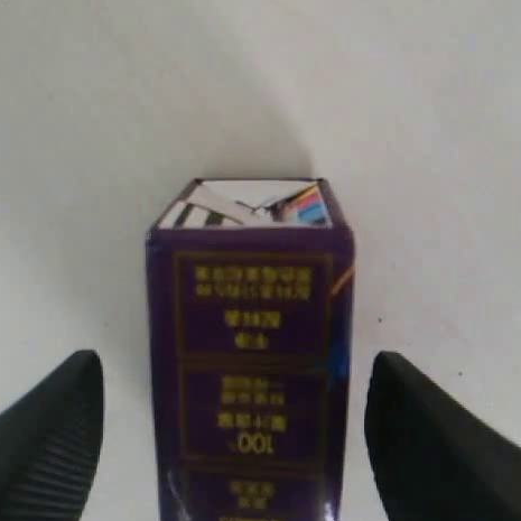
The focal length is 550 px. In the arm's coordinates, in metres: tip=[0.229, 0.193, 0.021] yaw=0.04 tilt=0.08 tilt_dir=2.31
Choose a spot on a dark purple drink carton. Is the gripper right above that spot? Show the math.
Dark purple drink carton: pixel (253, 369)
Spot straight below the gripper: (238, 389)
Error right in the picture ≈ 0.003 m
Error up in the picture ≈ 0.020 m
Picture right, in the arm's axes = (cos(yaw), sin(yaw)) = (cos(0.04), sin(0.04)) = (0.999, 0.040)
Picture up, in the arm's axes = (-sin(yaw), cos(yaw)) = (-0.040, 0.999)
Move = error right · picture right + error up · picture up = 0.003 · (0.999, 0.040) + 0.020 · (-0.040, 0.999) = (0.002, 0.020) m
New position = tip + move = (0.229, 0.193) + (0.002, 0.020) = (0.231, 0.213) m
Distance to move = √(0.002² + 0.020²) = 0.02010 m
Lined up (within 0.02 m)? 0.02010 ≥ 0.02, so no
